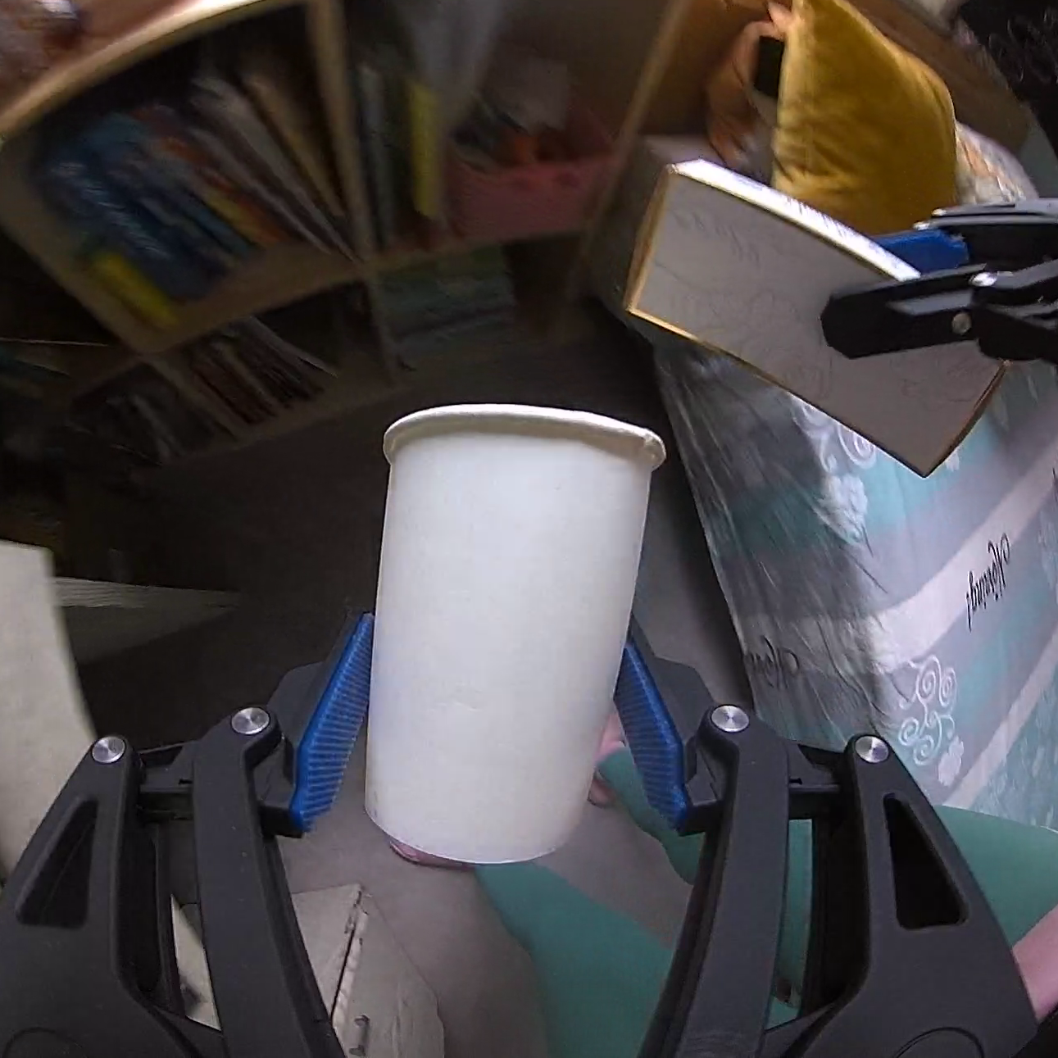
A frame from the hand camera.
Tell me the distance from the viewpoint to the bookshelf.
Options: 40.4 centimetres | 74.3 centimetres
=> 40.4 centimetres
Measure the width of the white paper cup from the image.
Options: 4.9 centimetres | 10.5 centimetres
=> 4.9 centimetres
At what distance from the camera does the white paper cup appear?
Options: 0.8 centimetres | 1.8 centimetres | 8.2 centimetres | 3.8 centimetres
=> 8.2 centimetres
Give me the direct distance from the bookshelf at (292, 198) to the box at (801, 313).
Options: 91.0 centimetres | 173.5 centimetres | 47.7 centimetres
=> 47.7 centimetres
